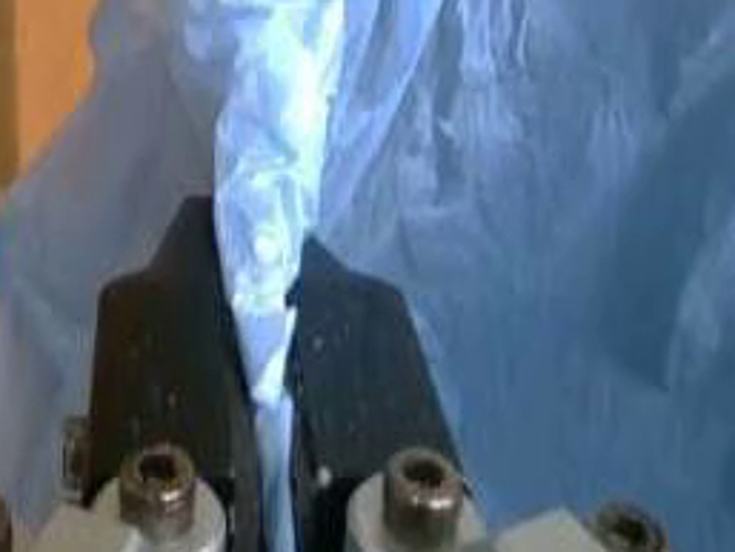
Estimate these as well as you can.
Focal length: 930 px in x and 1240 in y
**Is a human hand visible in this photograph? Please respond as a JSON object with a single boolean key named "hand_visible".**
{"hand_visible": false}

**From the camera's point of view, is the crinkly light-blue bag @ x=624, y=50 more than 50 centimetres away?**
No.

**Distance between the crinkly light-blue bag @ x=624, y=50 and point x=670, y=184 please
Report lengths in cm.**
3 centimetres.

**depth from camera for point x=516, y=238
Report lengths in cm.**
22 centimetres.

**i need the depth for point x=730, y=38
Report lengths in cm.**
20 centimetres.

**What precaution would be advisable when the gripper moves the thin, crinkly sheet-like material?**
Pull gently to avoid tearing it.

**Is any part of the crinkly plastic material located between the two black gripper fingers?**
Yes, it is.

